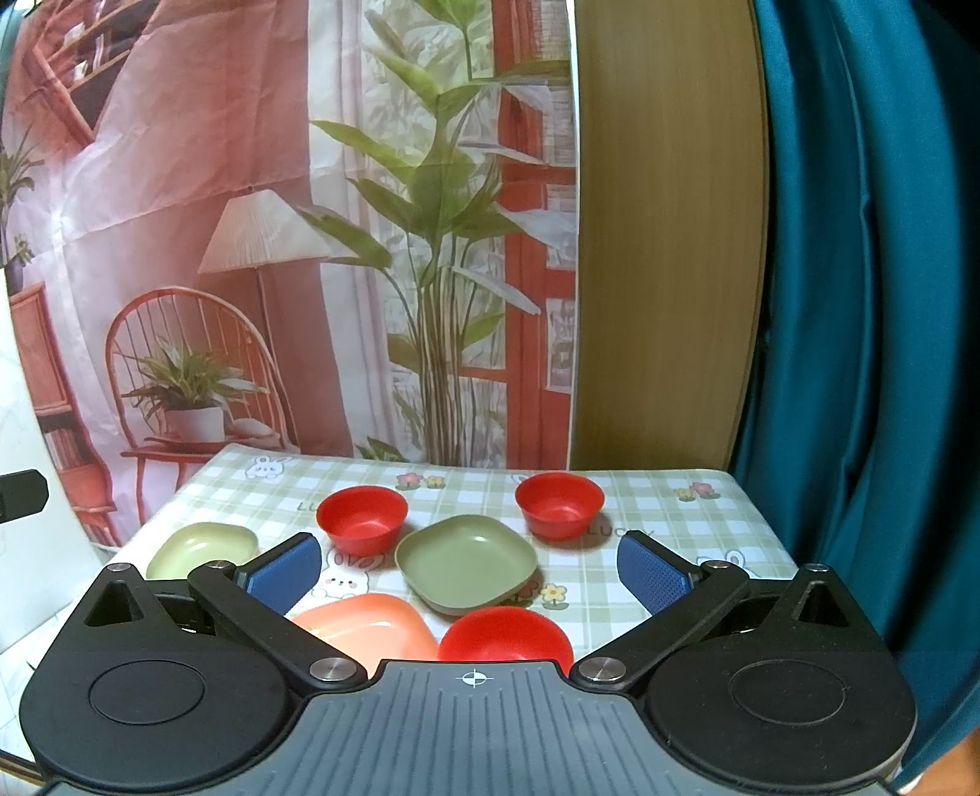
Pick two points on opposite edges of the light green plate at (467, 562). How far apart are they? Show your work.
Physical size ≈ 14.6 cm
Edges: (410, 586), (524, 539)
Size in pixels = √((524 − 410)² + (586 − 539)²) = 123 px
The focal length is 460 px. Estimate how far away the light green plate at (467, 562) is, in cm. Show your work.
Distance from the camera = focal length × physical size / size in pixels = 460 × 14.6 / 123 = 54.6 cm
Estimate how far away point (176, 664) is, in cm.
5.0
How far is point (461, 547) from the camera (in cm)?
56.0
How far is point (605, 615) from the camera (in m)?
0.457
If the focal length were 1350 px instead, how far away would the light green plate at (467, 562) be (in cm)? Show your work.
Distance from the camera = focal length × physical size / size in pixels = 1350 × 14.6 / 123 = 160.2 cm
